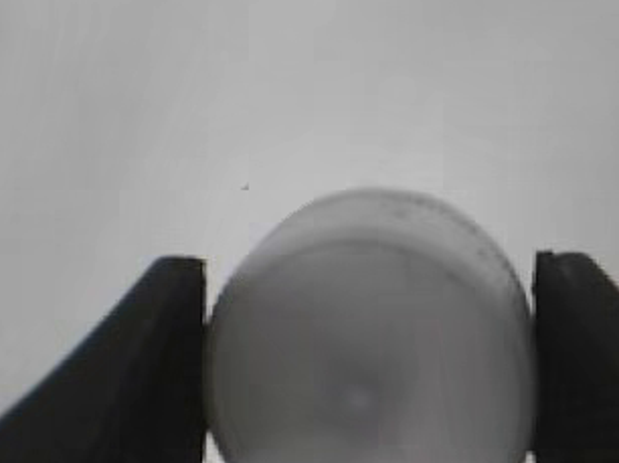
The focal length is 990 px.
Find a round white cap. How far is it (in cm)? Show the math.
Location: (369, 366)
Edge pixels: (205, 372), (535, 372)
Apparent size = 535 - 205 = 330 px
True size ≈ 3.6 cm
Distance = focal length · true size / apparent size = 990 · 3.6 / 330 = 10.8 cm
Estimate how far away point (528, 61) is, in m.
0.32
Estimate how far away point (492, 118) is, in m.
0.32
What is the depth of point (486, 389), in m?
0.10
